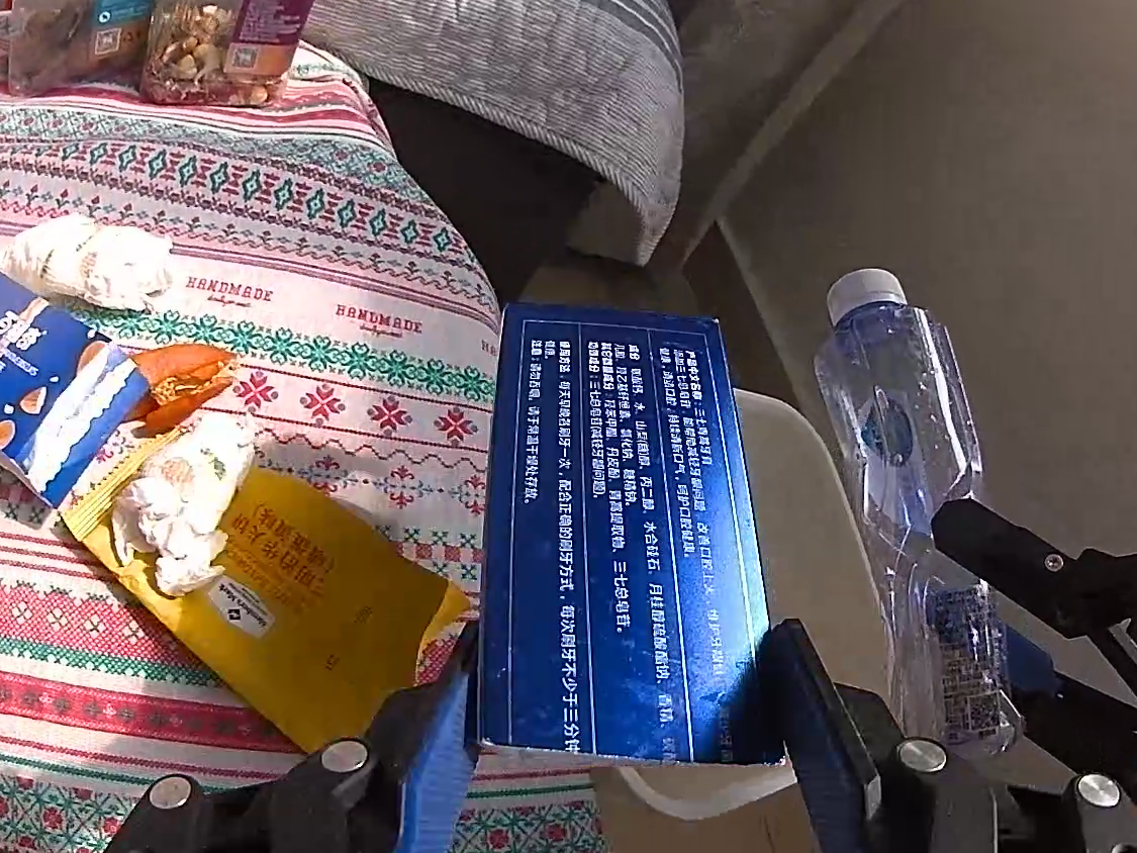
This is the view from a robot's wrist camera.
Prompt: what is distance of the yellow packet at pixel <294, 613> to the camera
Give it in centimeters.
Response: 17.4 centimeters

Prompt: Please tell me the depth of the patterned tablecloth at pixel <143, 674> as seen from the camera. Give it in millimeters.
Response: 145 millimeters

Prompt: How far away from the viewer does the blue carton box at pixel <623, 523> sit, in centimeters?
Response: 12.0 centimeters

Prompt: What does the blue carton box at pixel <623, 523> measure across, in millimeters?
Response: 54 millimeters

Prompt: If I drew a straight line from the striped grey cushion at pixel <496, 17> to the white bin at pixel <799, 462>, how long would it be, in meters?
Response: 0.373 meters

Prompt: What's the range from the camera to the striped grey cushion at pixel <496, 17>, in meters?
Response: 0.323 meters

